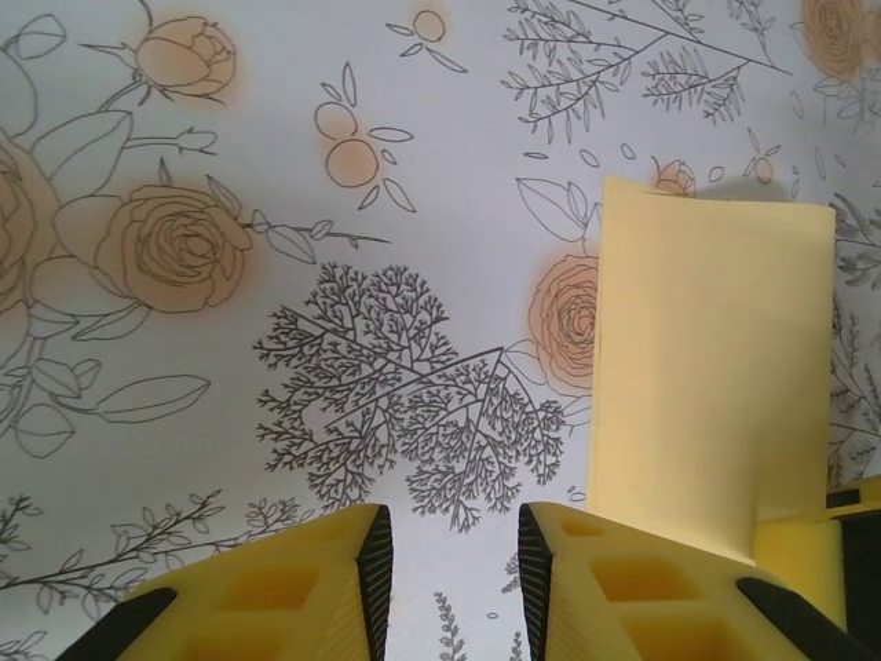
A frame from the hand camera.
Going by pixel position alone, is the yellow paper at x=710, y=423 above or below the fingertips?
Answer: above
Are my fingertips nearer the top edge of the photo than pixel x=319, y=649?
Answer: yes
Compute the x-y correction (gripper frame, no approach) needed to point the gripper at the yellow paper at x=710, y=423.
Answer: 84 millimetres right and 30 millimetres down
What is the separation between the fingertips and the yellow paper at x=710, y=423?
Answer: 115 millimetres
